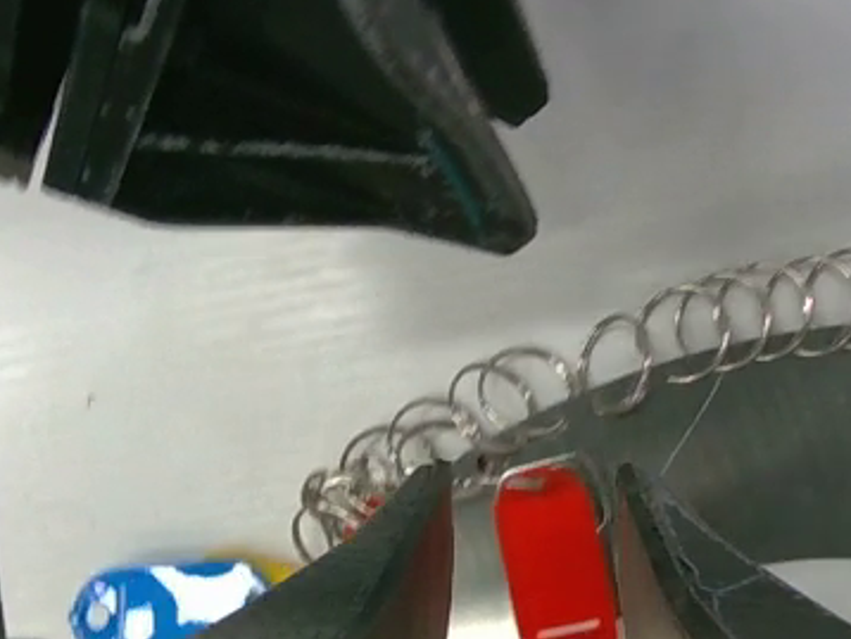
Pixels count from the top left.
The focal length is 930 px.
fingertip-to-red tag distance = 6 cm
